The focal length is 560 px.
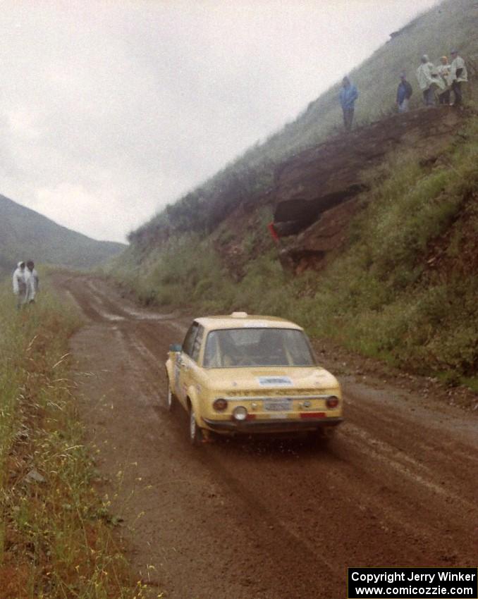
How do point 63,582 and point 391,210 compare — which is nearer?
point 63,582

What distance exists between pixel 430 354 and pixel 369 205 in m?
8.42

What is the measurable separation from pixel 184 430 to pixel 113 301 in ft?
75.7

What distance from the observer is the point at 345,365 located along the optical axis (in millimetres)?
11430

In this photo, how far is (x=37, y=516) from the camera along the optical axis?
423cm

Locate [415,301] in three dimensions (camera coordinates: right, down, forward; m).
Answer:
(3.77, 0.04, 12.02)

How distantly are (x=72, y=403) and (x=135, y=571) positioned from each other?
169 inches

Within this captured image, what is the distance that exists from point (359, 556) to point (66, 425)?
13.8ft

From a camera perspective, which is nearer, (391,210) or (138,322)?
(391,210)

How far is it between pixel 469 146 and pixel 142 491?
13.2 meters

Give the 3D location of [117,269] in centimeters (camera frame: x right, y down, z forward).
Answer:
(-977, -241, 4531)

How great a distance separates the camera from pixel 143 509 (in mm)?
5031

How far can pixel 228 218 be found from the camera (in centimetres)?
2839

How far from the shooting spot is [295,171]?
21156mm

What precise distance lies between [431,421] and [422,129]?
13314 mm

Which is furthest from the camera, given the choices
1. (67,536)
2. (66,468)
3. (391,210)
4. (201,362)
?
(391,210)

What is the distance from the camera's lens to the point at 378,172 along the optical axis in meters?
18.2

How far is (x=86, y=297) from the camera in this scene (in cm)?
3100

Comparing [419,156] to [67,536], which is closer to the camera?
[67,536]

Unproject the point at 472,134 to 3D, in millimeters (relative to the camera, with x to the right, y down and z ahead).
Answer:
(6417, -4534, 15531)

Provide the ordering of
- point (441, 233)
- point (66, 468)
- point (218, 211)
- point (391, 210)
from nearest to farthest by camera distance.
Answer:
point (66, 468) < point (441, 233) < point (391, 210) < point (218, 211)

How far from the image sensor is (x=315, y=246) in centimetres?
1822

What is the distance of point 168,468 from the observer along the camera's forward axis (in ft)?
19.7
